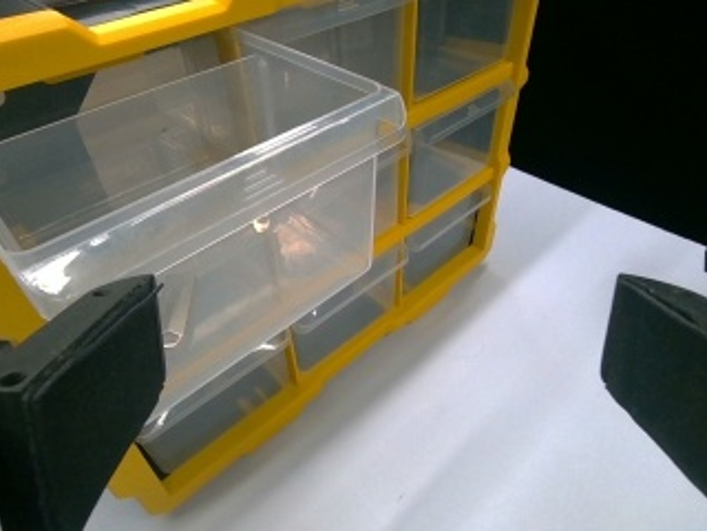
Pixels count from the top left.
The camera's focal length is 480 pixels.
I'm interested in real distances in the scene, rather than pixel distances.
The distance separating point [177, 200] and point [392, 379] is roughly three hundred thirty-six millimetres.
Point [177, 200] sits one hundred ten millimetres from the camera.
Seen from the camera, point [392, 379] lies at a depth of four hundred seventeen millimetres.
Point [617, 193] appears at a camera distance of nine hundred eighty-two millimetres.
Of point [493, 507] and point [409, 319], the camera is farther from point [409, 319].
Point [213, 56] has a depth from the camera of two hundred eight millimetres.
